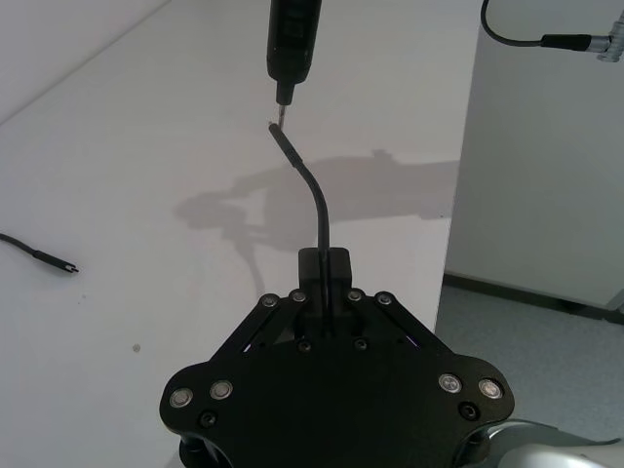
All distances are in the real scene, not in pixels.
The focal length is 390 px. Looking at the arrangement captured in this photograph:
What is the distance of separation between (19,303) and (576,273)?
1413 millimetres

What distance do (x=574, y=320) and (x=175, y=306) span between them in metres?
1.507

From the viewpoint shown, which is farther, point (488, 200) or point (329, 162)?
point (488, 200)

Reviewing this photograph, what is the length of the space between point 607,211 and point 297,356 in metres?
1.208

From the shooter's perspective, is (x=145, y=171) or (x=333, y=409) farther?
(x=145, y=171)

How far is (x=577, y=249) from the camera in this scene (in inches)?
44.80

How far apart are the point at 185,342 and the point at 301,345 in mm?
169

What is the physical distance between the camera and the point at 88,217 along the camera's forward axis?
1.116ft

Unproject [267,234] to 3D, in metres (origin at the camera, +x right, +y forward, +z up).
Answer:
(-0.035, 0.309, 0.001)

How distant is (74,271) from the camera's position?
11.98 inches

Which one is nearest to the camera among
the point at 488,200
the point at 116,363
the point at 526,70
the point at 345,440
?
the point at 345,440

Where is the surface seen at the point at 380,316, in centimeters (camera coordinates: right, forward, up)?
(2.6, 14.2, -3.0)

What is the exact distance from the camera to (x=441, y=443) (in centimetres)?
8.8

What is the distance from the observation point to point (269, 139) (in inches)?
15.24

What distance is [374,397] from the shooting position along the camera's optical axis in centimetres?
9.9

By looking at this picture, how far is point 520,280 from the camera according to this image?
131.5 cm

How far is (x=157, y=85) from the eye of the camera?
1.575ft

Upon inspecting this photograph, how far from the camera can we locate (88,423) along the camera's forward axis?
0.234 meters

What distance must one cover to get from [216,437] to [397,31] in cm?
54.1

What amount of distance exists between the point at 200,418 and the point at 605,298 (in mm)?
1532

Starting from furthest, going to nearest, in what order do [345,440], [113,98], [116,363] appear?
[113,98]
[116,363]
[345,440]

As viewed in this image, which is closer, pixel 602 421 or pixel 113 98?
pixel 113 98

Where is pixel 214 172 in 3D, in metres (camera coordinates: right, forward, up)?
(-0.091, 0.365, 0.060)
